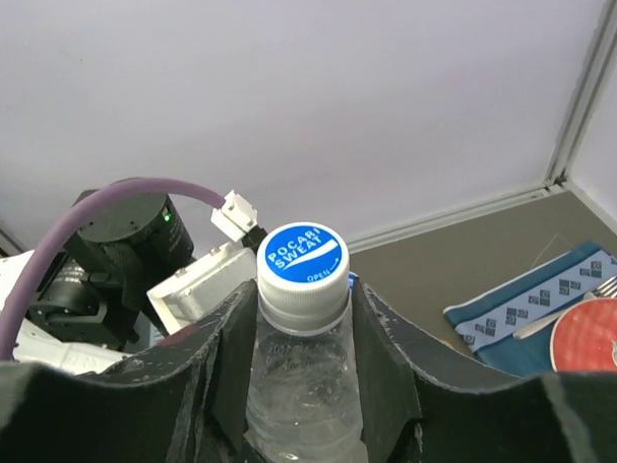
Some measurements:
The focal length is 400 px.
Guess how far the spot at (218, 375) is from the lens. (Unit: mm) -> It's roughly 71 mm from the lens.
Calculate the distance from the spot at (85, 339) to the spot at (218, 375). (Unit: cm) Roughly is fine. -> approx 29 cm
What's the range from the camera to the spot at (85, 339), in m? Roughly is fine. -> Its depth is about 0.30 m.
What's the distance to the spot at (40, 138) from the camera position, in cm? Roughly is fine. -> Approximately 55 cm.
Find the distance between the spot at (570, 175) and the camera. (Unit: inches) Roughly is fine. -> It's roughly 31 in from the lens.
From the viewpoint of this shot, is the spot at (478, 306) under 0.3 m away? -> no
